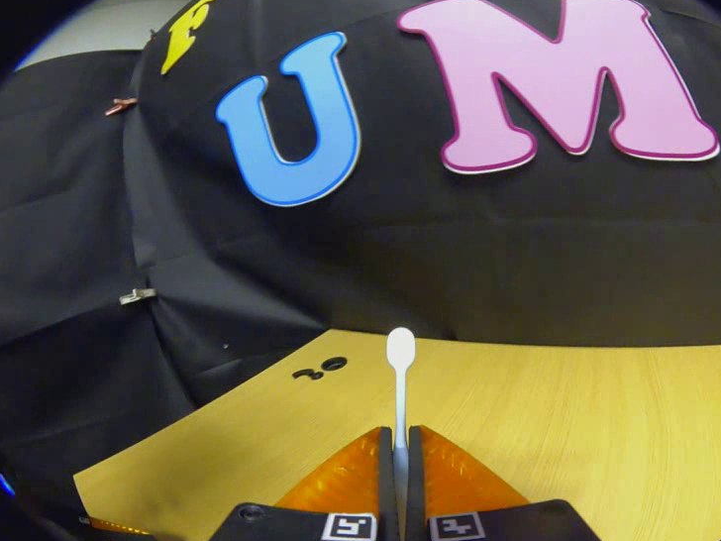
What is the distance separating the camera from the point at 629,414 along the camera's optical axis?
222mm

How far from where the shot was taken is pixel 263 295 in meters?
0.777

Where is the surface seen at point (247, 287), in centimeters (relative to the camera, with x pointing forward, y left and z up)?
(79.1, 29.6, -4.7)

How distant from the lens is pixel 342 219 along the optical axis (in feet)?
1.735

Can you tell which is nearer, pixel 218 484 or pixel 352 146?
pixel 218 484

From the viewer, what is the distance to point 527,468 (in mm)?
221

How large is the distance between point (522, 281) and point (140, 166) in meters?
1.001

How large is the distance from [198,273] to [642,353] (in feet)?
3.178

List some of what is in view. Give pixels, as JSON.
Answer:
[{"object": "toothbrush", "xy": [401, 391]}]

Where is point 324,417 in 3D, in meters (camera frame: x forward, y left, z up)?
(0.414, 0.058, -0.239)

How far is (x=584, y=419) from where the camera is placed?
0.824ft

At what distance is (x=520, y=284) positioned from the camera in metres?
0.404

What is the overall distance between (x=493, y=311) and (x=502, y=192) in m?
0.209

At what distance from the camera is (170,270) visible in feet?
2.509

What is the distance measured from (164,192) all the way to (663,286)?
1.081m

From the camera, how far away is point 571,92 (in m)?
0.242

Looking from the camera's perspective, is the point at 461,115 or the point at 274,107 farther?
the point at 274,107
